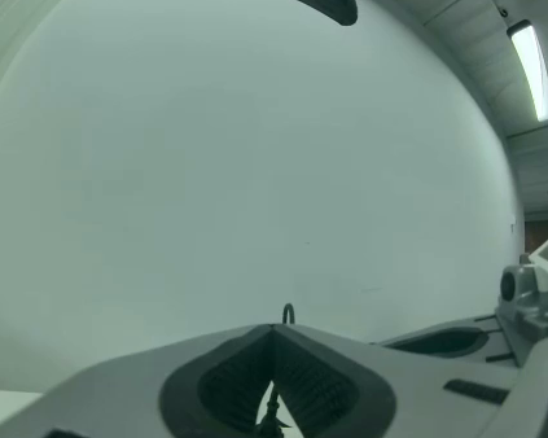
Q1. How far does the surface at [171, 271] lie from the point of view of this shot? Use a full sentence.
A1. Relative to the camera, the surface at [171, 271] sits at a depth of 25 cm.

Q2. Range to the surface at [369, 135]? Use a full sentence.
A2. From where the picture was taken, the surface at [369, 135] is about 35 cm away.

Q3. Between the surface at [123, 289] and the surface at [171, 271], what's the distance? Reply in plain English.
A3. Straight-line distance, the surface at [123, 289] to the surface at [171, 271]: 8 cm.

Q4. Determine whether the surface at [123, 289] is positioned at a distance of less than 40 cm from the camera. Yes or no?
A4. Yes

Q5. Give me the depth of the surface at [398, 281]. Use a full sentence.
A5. Seen from the camera, the surface at [398, 281] lies at a depth of 36 cm.

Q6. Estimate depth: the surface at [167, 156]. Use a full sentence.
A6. The z-distance from the camera to the surface at [167, 156] is 26 cm.

